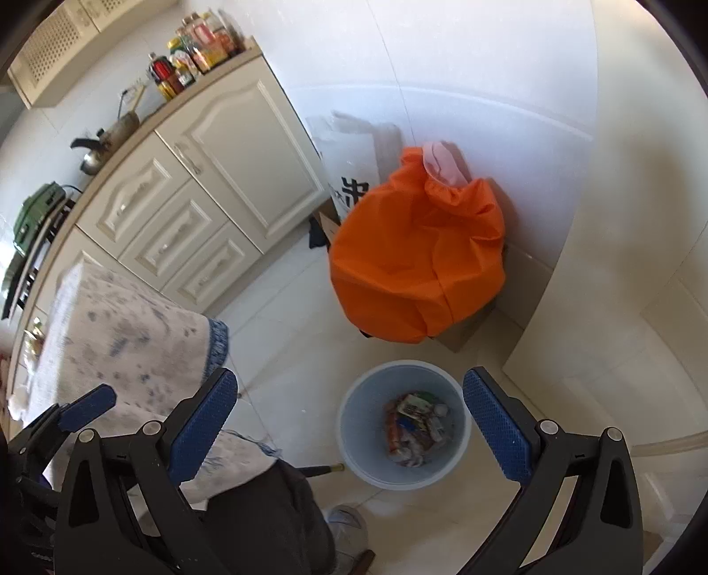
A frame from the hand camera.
The depth at the spot at pixel 545,176 is 30.2 centimeters.
Of the spot at pixel 119,258 and the spot at pixel 362,410, the more distant from the viewpoint is the spot at pixel 119,258.
The z-distance from the camera to the spot at pixel 521,420 is 6.5 centimeters.
Of the two, the spot at pixel 361,509 and the spot at pixel 219,334, the one nearest the camera is the spot at pixel 219,334.
